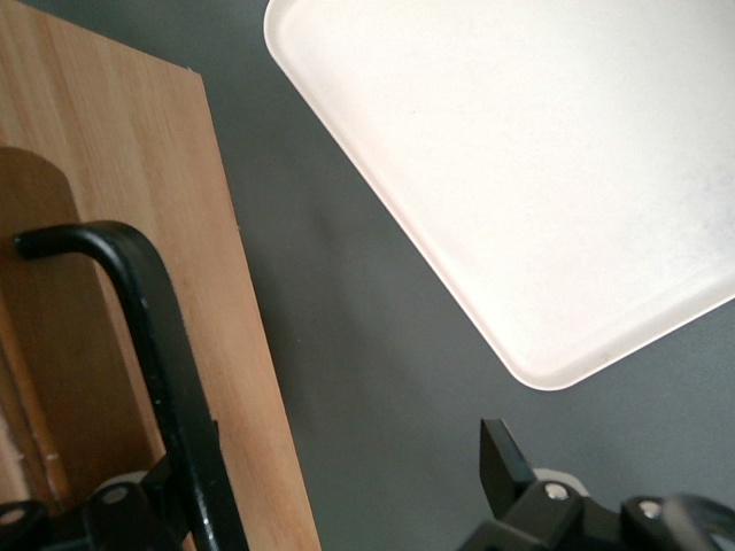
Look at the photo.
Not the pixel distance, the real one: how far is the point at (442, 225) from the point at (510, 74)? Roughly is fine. Looks like 12 cm.
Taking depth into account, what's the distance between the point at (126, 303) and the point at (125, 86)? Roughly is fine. Looks like 12 cm.
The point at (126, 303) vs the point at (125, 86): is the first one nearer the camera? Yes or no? yes
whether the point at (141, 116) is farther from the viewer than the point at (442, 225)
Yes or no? no
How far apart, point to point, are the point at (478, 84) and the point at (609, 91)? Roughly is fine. About 9 cm, straight-line.
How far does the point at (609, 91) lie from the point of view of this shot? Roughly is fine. Roughly 31 cm from the viewpoint.
